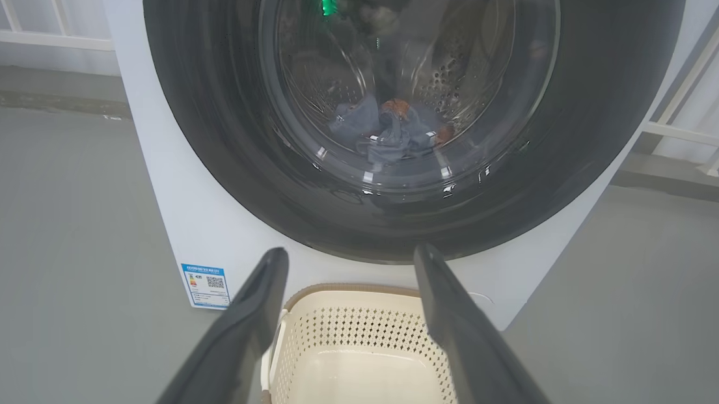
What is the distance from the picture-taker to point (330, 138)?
0.420 meters

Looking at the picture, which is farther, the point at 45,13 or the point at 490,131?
the point at 45,13

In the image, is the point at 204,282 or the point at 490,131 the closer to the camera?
the point at 490,131

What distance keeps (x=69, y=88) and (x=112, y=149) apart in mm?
328

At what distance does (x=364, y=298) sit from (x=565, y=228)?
300 millimetres

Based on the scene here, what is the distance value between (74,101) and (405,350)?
45.18 inches

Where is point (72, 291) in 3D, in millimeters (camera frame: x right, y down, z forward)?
(-507, 159, 540)

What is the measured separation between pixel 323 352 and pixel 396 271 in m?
0.189

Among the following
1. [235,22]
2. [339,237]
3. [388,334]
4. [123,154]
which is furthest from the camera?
[123,154]

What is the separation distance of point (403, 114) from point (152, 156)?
0.317 meters

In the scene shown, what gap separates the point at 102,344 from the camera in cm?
47.9

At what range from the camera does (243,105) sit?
1.060 feet

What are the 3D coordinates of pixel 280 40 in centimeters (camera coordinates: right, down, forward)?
(-8.0, -16.4, 31.4)

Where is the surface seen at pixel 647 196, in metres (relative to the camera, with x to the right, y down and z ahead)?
(1.031, -0.018, 1.094)

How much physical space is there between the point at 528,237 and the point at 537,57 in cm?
23.9

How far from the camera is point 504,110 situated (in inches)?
13.89

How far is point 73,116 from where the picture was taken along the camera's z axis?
0.925 metres

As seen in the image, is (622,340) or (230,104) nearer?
(230,104)

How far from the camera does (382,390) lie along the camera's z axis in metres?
0.485

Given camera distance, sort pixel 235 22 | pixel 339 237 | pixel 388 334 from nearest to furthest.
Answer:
pixel 235 22, pixel 339 237, pixel 388 334

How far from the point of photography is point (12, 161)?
0.746m

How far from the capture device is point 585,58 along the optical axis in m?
0.274

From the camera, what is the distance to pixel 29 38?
886mm
